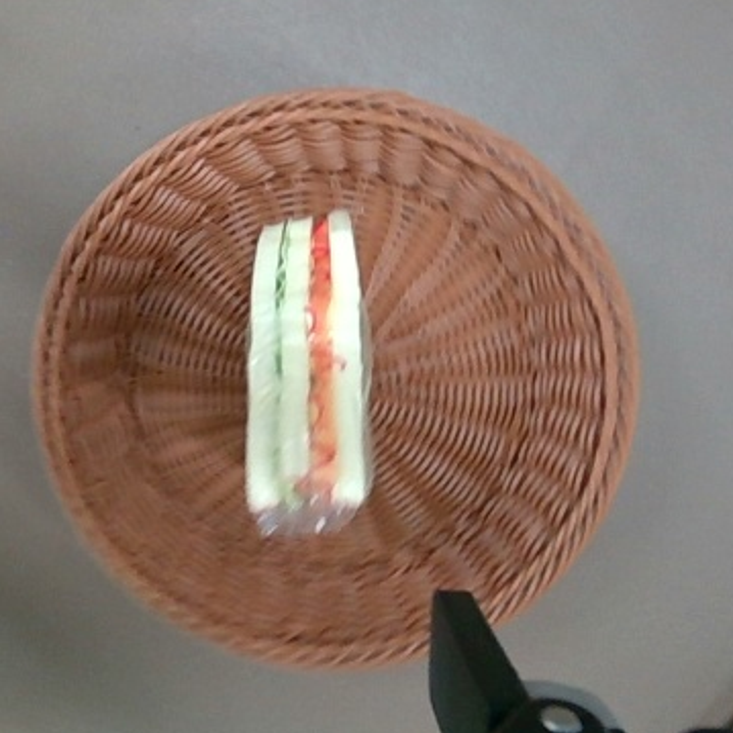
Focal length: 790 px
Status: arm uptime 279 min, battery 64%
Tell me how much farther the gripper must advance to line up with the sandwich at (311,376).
18.1 centimetres

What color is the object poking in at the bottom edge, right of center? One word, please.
Black

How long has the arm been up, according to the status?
279 minutes

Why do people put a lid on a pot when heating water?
A lid traps heat and steam, so the water boils faster.

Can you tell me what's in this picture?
A plastic-wrapped sandwich lies in a round brown woven basket on a plain gray surface, with a black gripper part showing at the bottom edge.

